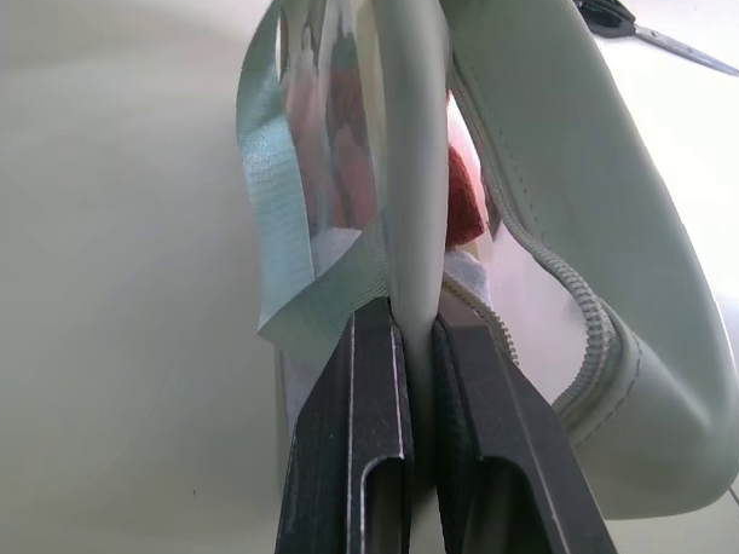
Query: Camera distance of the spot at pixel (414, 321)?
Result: ~3.0 inches.
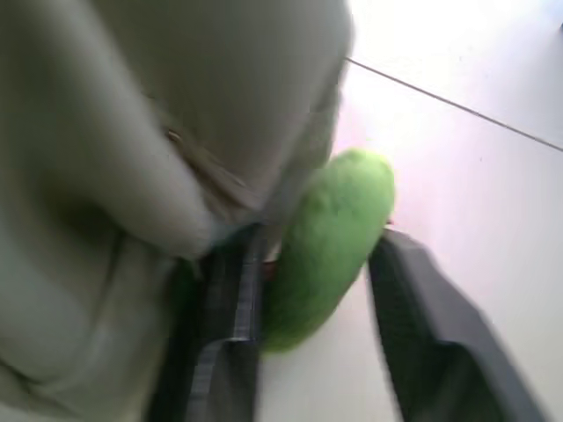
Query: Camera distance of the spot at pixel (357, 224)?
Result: ~2.9 inches.
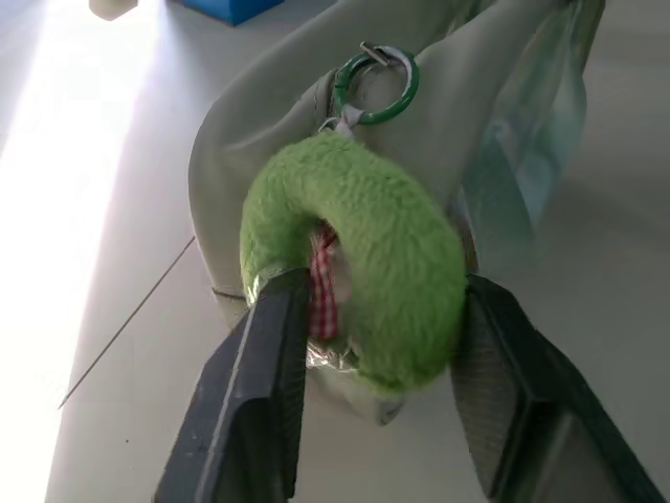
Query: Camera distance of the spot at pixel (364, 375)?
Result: ~3.3 inches.
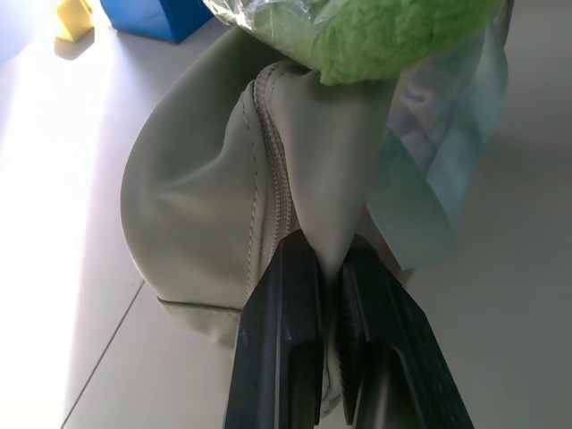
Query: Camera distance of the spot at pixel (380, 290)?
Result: ~2.6 inches.
